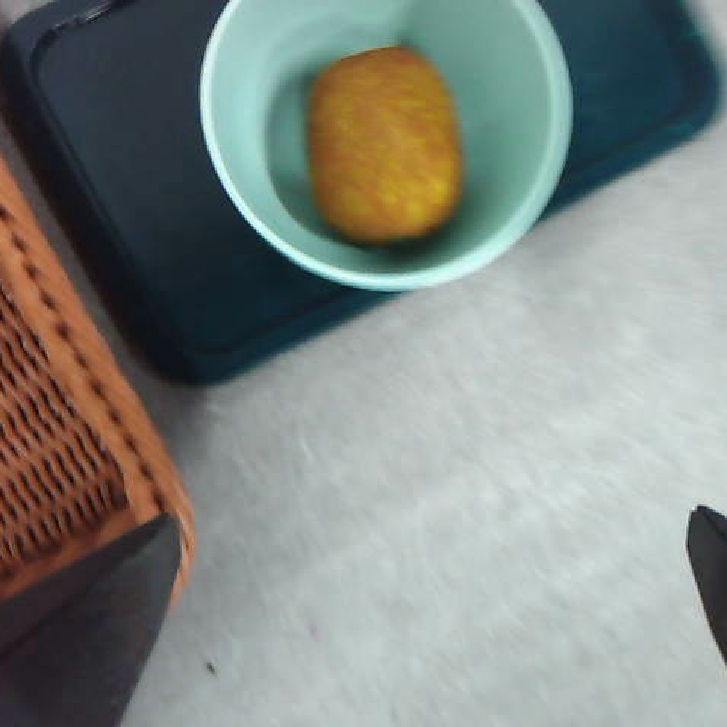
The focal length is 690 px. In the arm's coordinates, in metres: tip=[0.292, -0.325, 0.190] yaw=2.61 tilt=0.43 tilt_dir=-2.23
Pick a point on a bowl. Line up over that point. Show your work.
Bowl: at (497, 53)
Where the gripper would land: (416, 462)
Error right in the picture ≈ 0.030 m
Error up in the picture ≈ 0.157 m
Picture right, in the arm's axes = (cos(yaw), sin(yaw)) = (cos(2.61), sin(2.61)) = (-0.862, 0.507)
Picture up, in the arm's axes = (-sin(yaw), cos(yaw)) = (-0.507, -0.862)
Move = error right × picture right + error up × picture up = 0.030 × (-0.862, 0.507) + 0.157 × (-0.507, -0.862) = (-0.105, -0.120) m
Goal = tip + move = (0.292, -0.325) + (-0.105, -0.120) = (0.187, -0.445) m
Distance to move = √((-0.105)² + (-0.120)²) = 0.159 m
Already lined up (within 0.02 m)? 0.159 ≥ 0.02, so no
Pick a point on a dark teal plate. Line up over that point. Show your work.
Dark teal plate: at (100, 76)
Where the gripper would land: (416, 462)
Error right in the picture ≈ -0.127 m
Error up in the picture ≈ 0.156 m
Picture right, in the arm's axes = (cos(yaw), sin(yaw)) = (cos(2.61), sin(2.61)) = (-0.862, 0.507)
Picture up, in the arm's axes = (-sin(yaw), cos(yaw)) = (-0.507, -0.862)
Move = error right × picture right + error up × picture up = -0.127 × (-0.862, 0.507) + 0.156 × (-0.507, -0.862) = (0.030, -0.199) m
Goal = tip + move = (0.292, -0.325) + (0.030, -0.199) = (0.322, -0.524) m
Distance to move = √(0.030² + (-0.199)²) = 0.201 m
Already lined up (within 0.02 m)? 0.201 ≥ 0.02, so no
